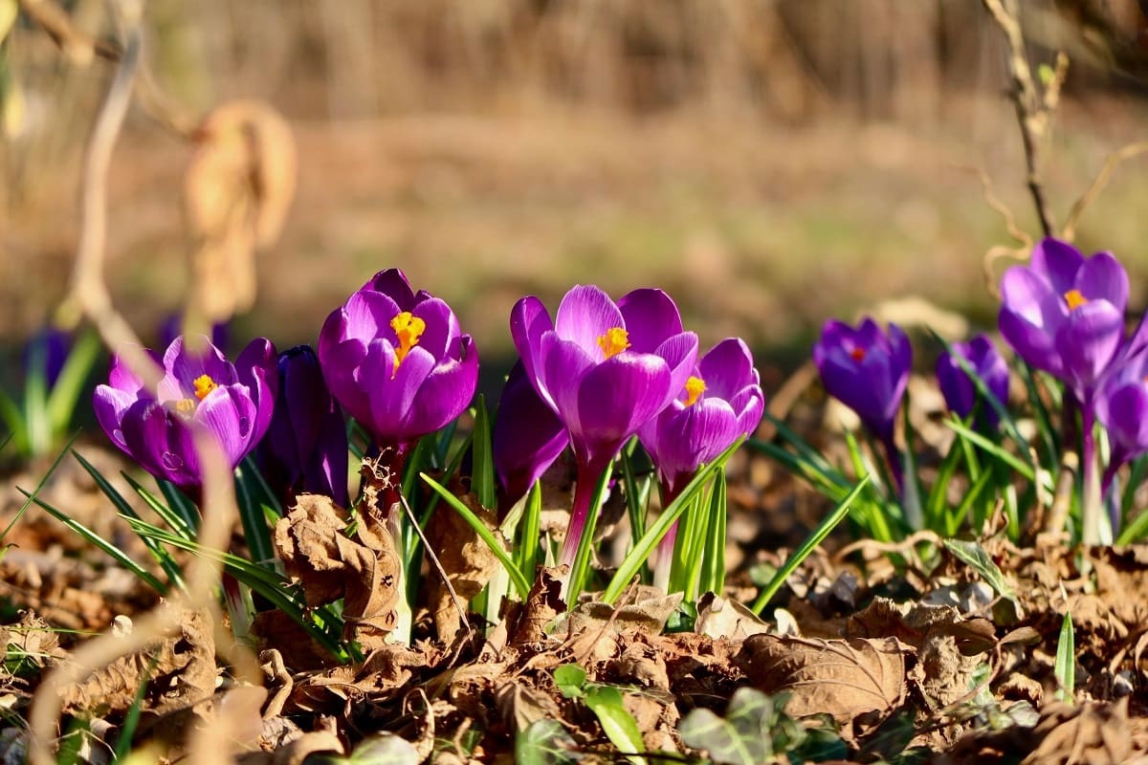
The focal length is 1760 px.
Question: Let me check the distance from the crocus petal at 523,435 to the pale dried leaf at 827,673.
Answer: It's about 10.4 cm.

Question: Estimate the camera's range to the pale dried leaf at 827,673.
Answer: Its depth is about 46.0 cm.

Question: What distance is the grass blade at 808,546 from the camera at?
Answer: 50.7 cm or so.

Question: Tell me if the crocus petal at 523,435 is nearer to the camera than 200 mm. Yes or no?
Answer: No.

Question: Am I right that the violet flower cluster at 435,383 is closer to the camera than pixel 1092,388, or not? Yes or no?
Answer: Yes.

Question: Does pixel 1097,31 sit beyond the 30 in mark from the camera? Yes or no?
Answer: No.

